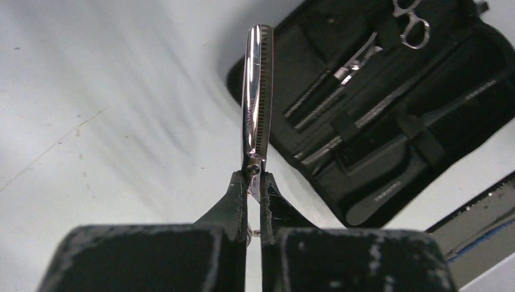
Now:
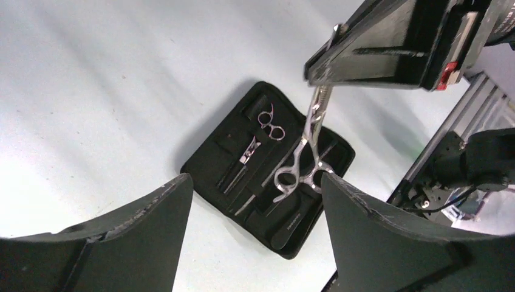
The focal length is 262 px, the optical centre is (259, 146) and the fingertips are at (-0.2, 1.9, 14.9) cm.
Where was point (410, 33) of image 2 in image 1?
out of view
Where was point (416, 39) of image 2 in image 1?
out of view
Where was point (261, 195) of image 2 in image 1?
[351, 141]
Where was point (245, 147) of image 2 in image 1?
[351, 51]
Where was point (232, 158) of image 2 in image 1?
[323, 68]
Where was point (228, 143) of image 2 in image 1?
[324, 37]
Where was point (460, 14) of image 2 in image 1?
out of view
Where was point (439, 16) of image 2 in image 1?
out of view
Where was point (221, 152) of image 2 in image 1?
[307, 52]
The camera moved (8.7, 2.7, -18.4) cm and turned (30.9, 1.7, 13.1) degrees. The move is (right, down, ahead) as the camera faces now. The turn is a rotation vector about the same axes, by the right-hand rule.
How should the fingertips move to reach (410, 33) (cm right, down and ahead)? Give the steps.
In image 1: out of view, so can't triangulate
Depth by eye: about 17.4 cm
Right of the camera: about 10.2 cm
Down from the camera: about -7.6 cm
From the fingertips = (right, down, depth) - fingertips = (10.2, -7.6, 17.4) - (-0.2, 1.9, 14.9) = (10.4, -9.5, 2.5) cm
If I closed now, would that point be between the fingertips? no
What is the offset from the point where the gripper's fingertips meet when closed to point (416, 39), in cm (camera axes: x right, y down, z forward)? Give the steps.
In image 1: out of view, so can't triangulate
Depth by eye: about 17.6 cm
Right of the camera: about 10.7 cm
Down from the camera: about -7.2 cm
From the fingertips = (right, down, depth) - fingertips = (10.7, -7.2, 17.6) - (-0.2, 1.9, 14.9) = (10.9, -9.1, 2.7) cm
If I closed now, would that point be between the fingertips? no
